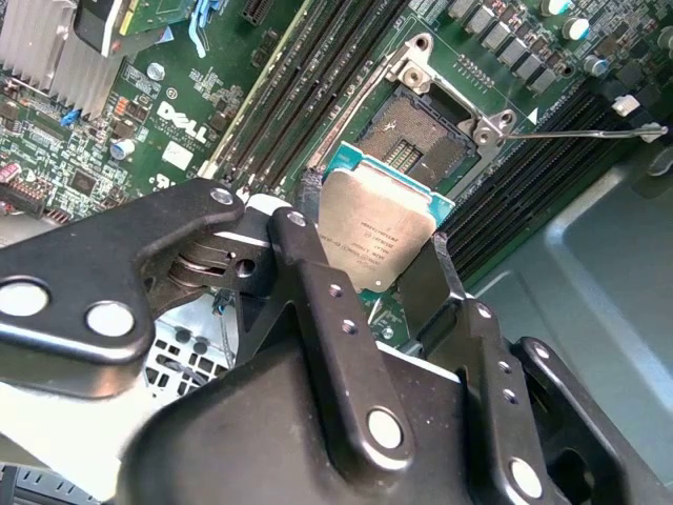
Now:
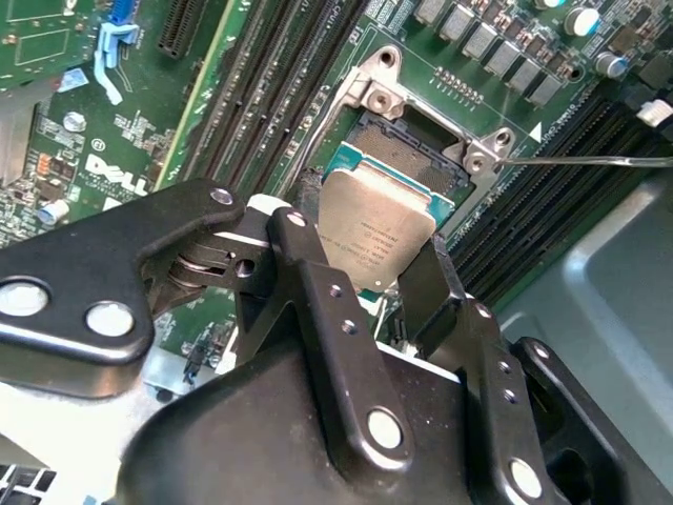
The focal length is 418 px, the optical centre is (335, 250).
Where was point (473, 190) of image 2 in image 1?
[478, 161]
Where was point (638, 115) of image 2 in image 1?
[613, 106]
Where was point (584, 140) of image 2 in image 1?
[569, 126]
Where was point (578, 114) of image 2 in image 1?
[567, 103]
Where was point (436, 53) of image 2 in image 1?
[461, 43]
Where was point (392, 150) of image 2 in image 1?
[417, 121]
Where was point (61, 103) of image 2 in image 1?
[147, 55]
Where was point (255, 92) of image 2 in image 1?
[312, 60]
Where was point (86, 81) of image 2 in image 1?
[172, 38]
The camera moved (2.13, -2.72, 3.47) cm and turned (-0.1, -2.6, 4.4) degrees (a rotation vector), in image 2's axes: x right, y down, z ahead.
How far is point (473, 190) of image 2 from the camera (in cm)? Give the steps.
In image 1: (478, 161)
Lens distortion: small
With the camera's turn undone = (478, 161) rotated by (0.1, 2.6, -4.4) degrees = (492, 147)
Disparity in y = 147 - 190 = -43 px
Pixels from centre = 147 - 250 = -103 px
Depth = (focal length * move down - pixels from centre * move ahead) / disparity = (418 * (-2.72) - (-103) * 3.47) / (-43) = (-1136.96 - (-357.41)) / (-43) = -779.55 / (-43) = 18.1 cm
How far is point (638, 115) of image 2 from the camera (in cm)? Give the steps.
In image 1: (613, 106)
Lens distortion: small
With the camera's turn undone = (613, 106) rotated by (0.1, 2.6, -4.4) degrees = (629, 78)
Disparity in y = 78 - 115 = -37 px
Pixels from centre = 78 - 250 = -172 px
Depth = (focal length * move down - pixels from centre * move ahead) / disparity = (418 * (-2.72) - (-172) * 3.47) / (-37) = (-1136.96 - (-596.84)) / (-37) = -540.12 / (-37) = 14.6 cm
